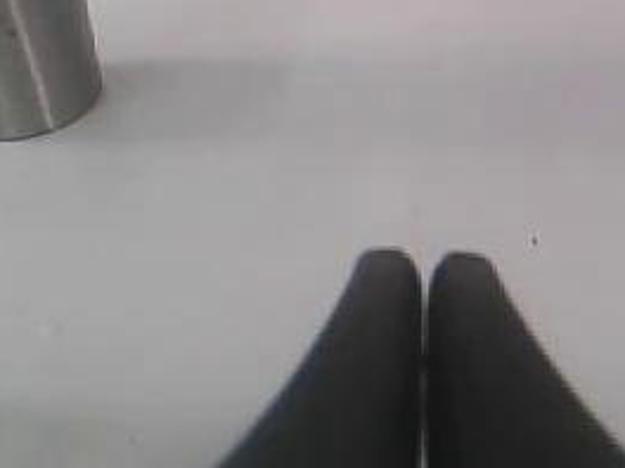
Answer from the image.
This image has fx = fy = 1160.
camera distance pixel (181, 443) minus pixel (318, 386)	24 centimetres
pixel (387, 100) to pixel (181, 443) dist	18 centimetres
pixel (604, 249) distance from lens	36 centimetres
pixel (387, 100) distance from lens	46 centimetres
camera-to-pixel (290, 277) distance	38 centimetres
